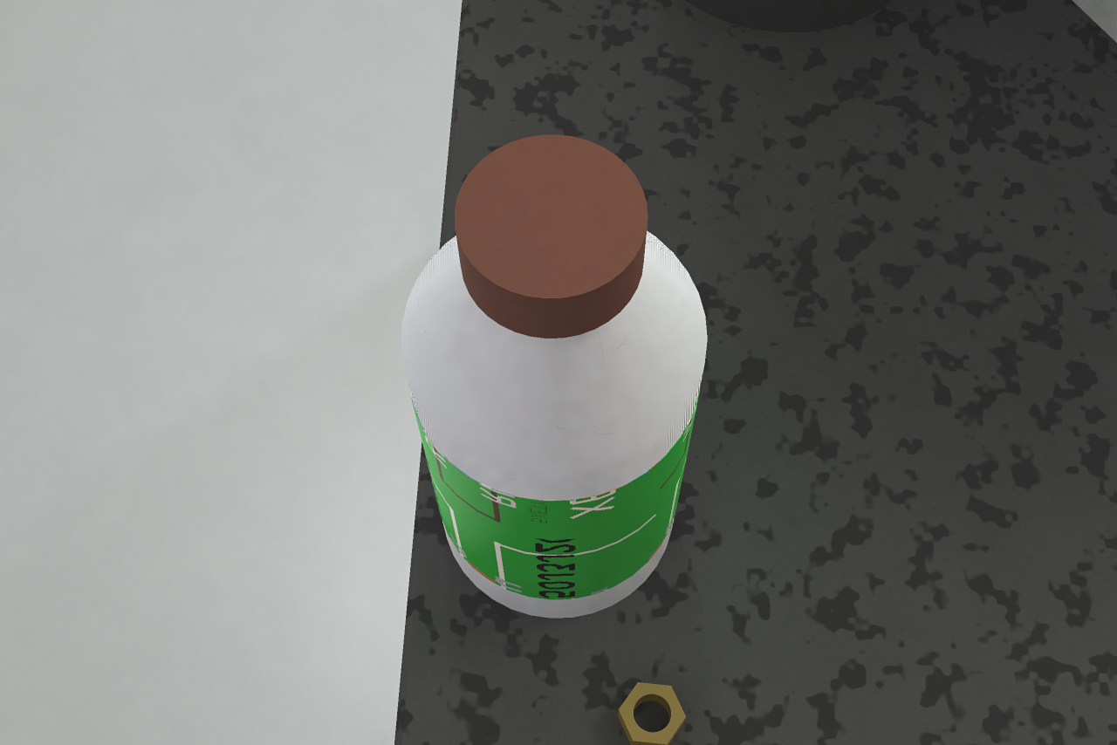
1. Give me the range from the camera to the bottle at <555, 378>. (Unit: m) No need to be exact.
0.22 m.
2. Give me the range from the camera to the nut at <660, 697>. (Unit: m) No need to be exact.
0.30 m.
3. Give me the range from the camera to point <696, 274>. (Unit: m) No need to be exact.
0.35 m.
